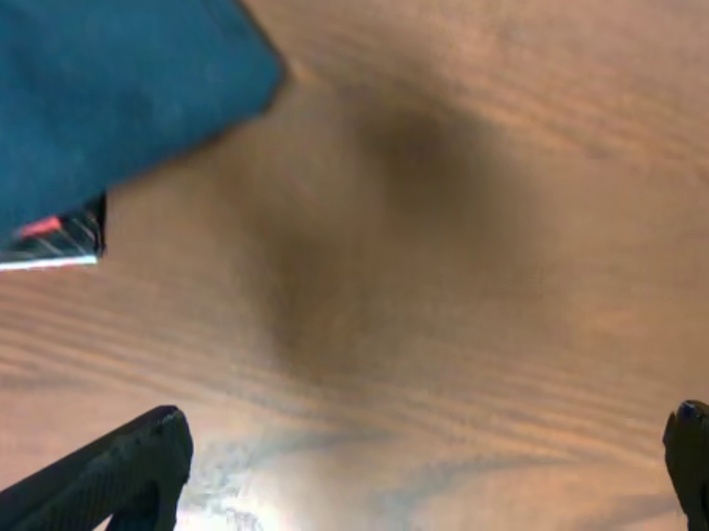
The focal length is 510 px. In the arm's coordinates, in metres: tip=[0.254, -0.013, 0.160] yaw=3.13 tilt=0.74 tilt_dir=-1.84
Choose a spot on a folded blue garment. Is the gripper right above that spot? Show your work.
Folded blue garment: at (69, 94)
Spot straight below the gripper: (349, 400)
Error right in the image: about -0.119 m
Error up in the image: about 0.116 m
Image right, in the arm's axes = (cos(yaw), sin(yaw)) = (cos(3.13), sin(3.13)) = (-1.000, 0.012)
Image up, in the arm's axes = (-sin(yaw), cos(yaw)) = (-0.012, -1.000)
Move = error right * image right + error up * image up = -0.119 * (-1.000, 0.012) + 0.116 * (-0.012, -1.000) = (0.118, -0.117) m
New position = tip + move = (0.254, -0.013) + (0.118, -0.117) = (0.372, -0.130) m
Distance to move = sqrt(0.118^2 + (-0.117)^2) = 0.166 m
Lined up (within 0.02 m)? 0.166 >= 0.02, so no
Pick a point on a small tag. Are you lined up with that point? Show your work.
Small tag: at (41, 241)
Spot straight below the gripper: (349, 400)
Error right in the image: about -0.146 m
Error up in the image: about 0.070 m
Image right, in the arm's axes = (cos(yaw), sin(yaw)) = (cos(3.13), sin(3.13)) = (-1.000, 0.012)
Image up, in the arm's axes = (-sin(yaw), cos(yaw)) = (-0.012, -1.000)
Move = error right * image right + error up * image up = -0.146 * (-1.000, 0.012) + 0.070 * (-0.012, -1.000) = (0.145, -0.072) m
New position = tip + move = (0.254, -0.013) + (0.145, -0.072) = (0.399, -0.085) m
Distance to move = sqrt(0.145^2 + (-0.072)^2) = 0.162 m
Lined up (within 0.02 m)? 0.162 >= 0.02, so no
